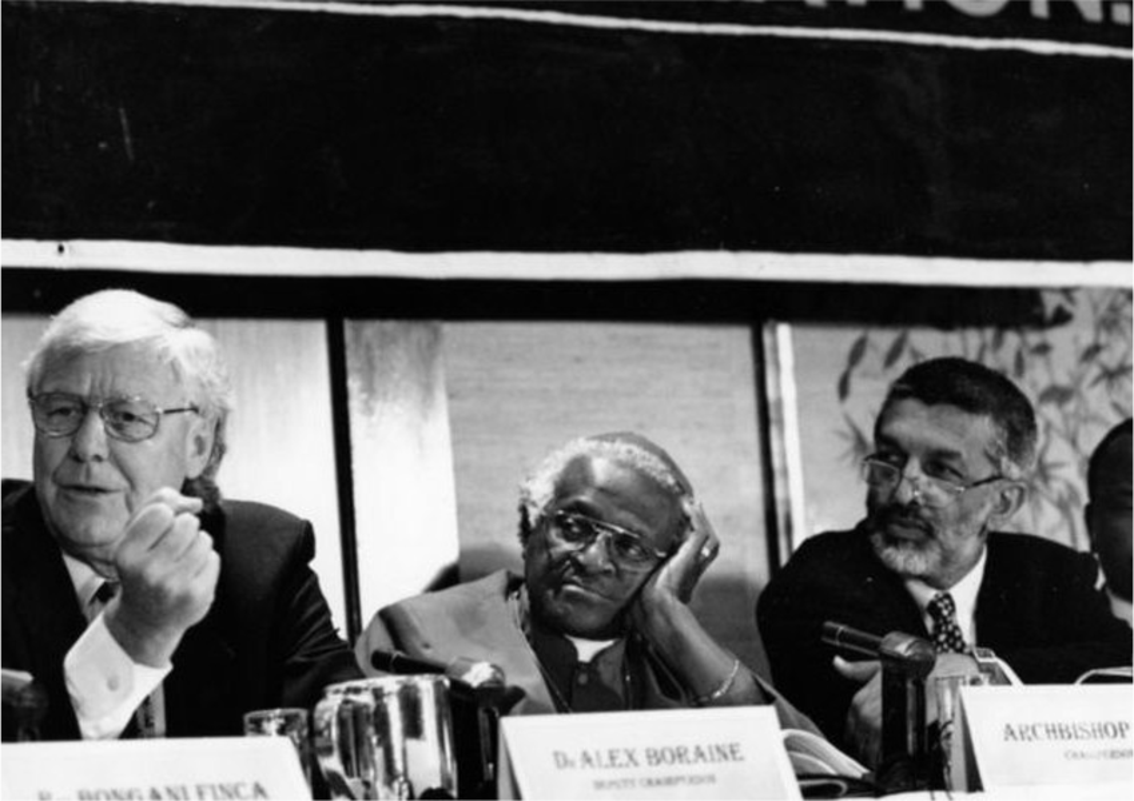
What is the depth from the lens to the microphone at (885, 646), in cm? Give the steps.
Opposite edges: (820, 630), (935, 662)
Actual span across the line of sight ≈ 12.9 cm
Apparent span = √((935 - 820)² + (662 - 630)²) = 119 px
Focal length ≈ 4580 px
Distance = focal length × actual span / apparent span = 4580 × 12.9 / 119 = 496.5 cm
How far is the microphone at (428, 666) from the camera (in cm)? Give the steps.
Opposite edges: (371, 662), (504, 678)
Actual span across the line of sight ≈ 13.8 cm
Apparent span = √((504 - 371)² + (678 - 662)²) = 134 px
Distance = focal length × actual span / apparent span = 4580 × 13.8 / 134 = 471.7 cm
